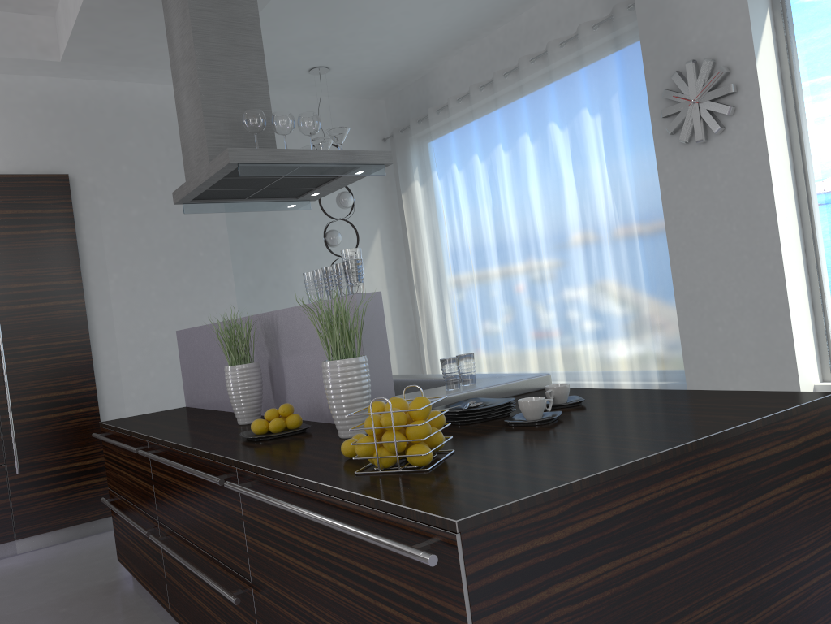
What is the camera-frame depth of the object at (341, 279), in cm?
254.4
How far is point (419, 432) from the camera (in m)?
1.65
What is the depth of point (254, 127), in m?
3.54
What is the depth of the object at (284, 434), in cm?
252.5
